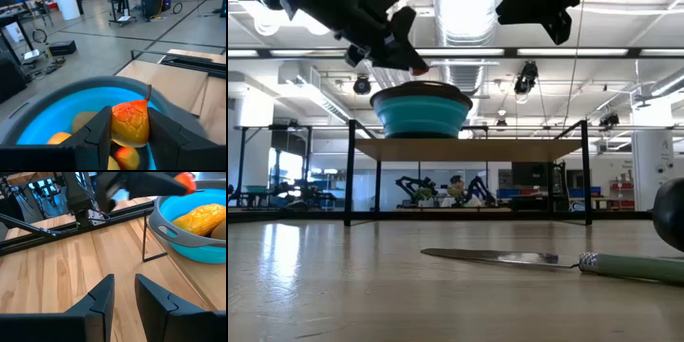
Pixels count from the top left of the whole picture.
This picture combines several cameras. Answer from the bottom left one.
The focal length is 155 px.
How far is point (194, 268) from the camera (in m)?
0.27
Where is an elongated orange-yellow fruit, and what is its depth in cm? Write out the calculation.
Pixel: (198, 217)
Opposite edges: (196, 208), (209, 233)
Size in the image = √((209 - 196)² + (233 - 208)²) = 28 px
True size ≈ 5.4 cm
Depth = focal length · true size / size in the image = 155 · 5.4 / 28 = 29.9 cm
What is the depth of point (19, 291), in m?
0.47
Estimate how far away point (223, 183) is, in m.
0.31
